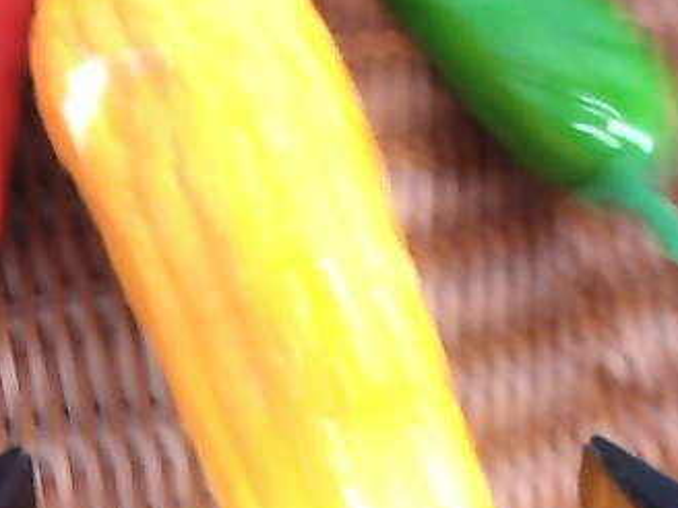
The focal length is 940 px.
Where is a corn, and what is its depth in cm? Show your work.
Location: (278, 368)
Opposite edges: (169, 391), (419, 276)
Size in the image = √((419 − 169)² + (391 − 276)²) = 275 px
True size ≈ 4.4 cm
Depth = focal length × true size / size in the image = 940 × 4.4 / 275 = 15.0 cm
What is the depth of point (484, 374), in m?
0.192
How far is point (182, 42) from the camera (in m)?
0.139
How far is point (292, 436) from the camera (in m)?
0.140
